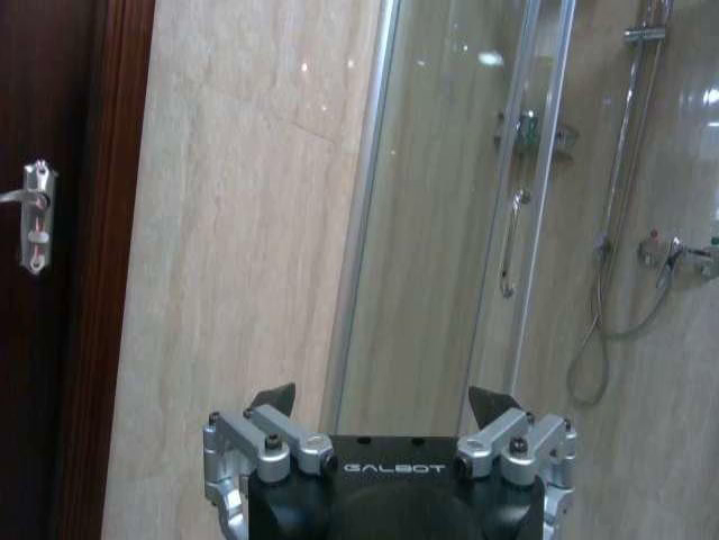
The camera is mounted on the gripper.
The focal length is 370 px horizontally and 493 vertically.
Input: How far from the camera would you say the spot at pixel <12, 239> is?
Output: Approximately 21.9 in.
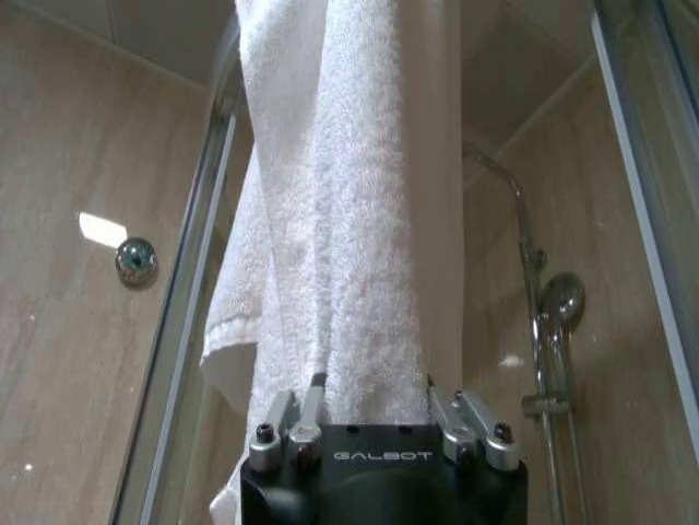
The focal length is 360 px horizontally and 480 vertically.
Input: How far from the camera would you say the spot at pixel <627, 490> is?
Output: Approximately 25.1 in.
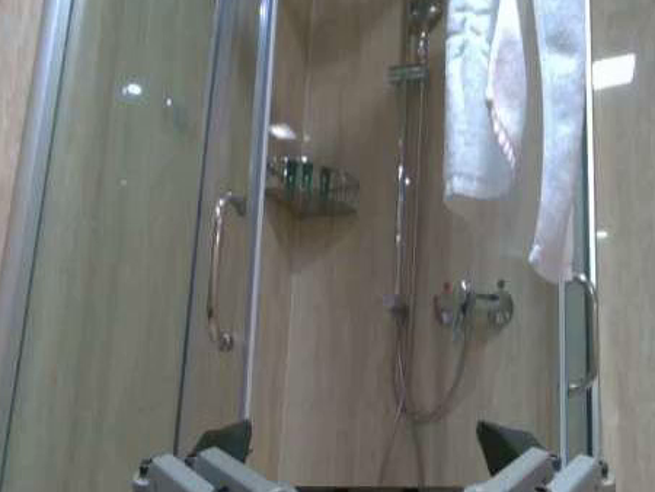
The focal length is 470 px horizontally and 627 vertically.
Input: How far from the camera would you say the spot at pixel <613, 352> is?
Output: Approximately 40.0 in.
